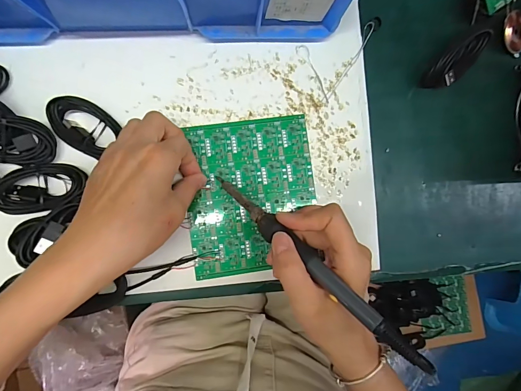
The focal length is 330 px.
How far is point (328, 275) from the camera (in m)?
0.252
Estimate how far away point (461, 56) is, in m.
0.318
